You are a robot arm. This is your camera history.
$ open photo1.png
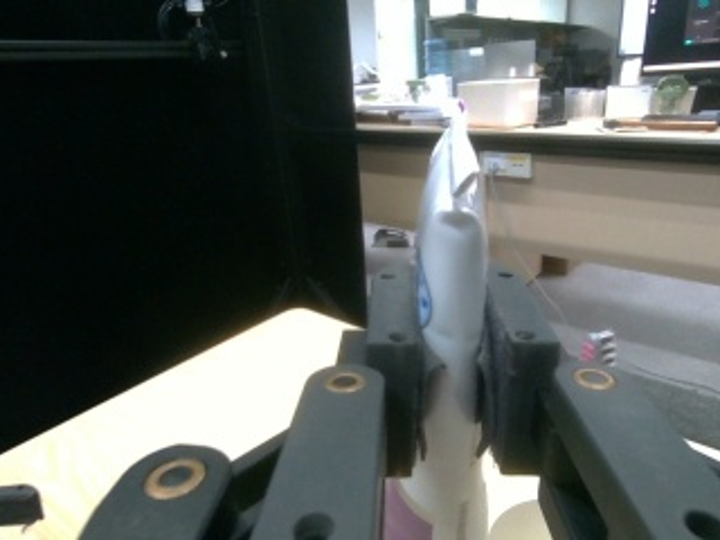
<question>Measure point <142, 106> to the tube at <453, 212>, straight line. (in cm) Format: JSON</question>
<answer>{"estimate_cm": 139.2}</answer>
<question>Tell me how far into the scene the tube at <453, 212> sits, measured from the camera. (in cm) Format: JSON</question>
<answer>{"estimate_cm": 8.0}</answer>
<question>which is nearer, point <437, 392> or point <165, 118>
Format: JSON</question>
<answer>{"estimate": "point <437, 392>"}</answer>
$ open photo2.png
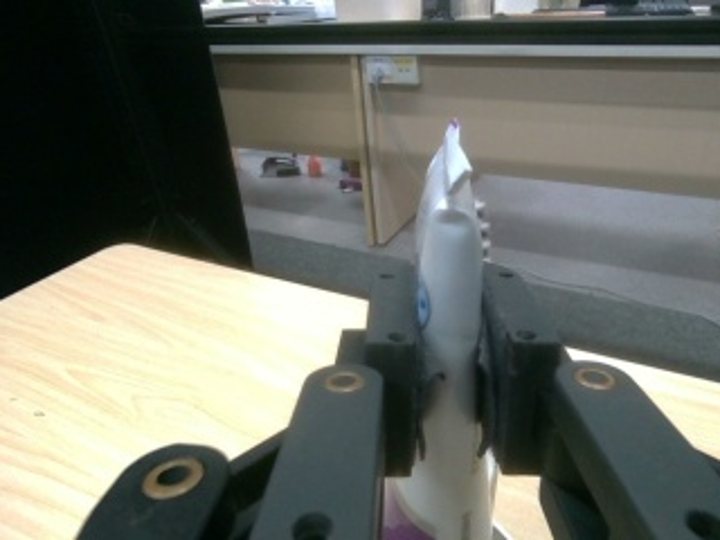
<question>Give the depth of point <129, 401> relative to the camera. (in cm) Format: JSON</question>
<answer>{"estimate_cm": 35.6}</answer>
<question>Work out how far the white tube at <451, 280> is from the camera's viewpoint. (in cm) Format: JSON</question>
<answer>{"estimate_cm": 8.3}</answer>
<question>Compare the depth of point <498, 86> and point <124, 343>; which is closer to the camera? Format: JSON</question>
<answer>{"estimate": "point <124, 343>"}</answer>
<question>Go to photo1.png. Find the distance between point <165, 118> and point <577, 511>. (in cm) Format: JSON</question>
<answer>{"estimate_cm": 144.0}</answer>
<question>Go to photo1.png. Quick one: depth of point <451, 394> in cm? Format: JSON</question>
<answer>{"estimate_cm": 8.6}</answer>
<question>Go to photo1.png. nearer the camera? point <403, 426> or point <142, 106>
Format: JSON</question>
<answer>{"estimate": "point <403, 426>"}</answer>
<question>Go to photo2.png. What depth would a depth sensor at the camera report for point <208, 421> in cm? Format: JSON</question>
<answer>{"estimate_cm": 33.2}</answer>
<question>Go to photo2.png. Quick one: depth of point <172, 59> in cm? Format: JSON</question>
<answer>{"estimate_cm": 123.5}</answer>
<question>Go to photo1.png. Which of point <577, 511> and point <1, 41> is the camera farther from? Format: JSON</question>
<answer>{"estimate": "point <1, 41>"}</answer>
